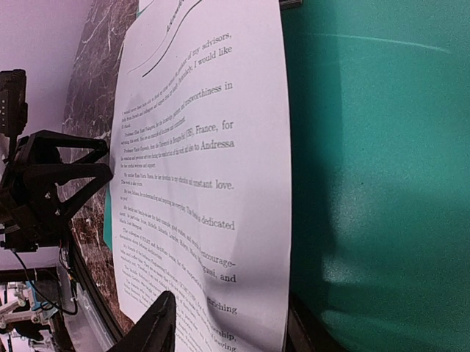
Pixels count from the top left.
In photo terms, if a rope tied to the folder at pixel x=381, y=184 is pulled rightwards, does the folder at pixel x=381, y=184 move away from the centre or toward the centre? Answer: away from the centre
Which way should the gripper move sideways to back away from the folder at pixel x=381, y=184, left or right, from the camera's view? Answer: left
